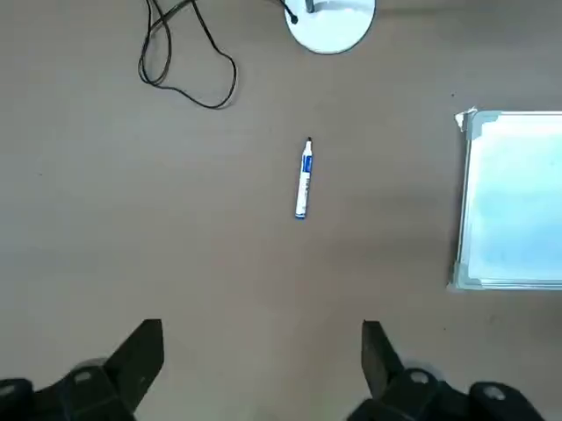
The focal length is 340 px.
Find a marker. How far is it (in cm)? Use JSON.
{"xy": [307, 153], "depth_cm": 56.4}
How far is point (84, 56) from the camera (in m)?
0.569
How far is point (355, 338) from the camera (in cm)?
61.6
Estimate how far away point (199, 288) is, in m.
0.618
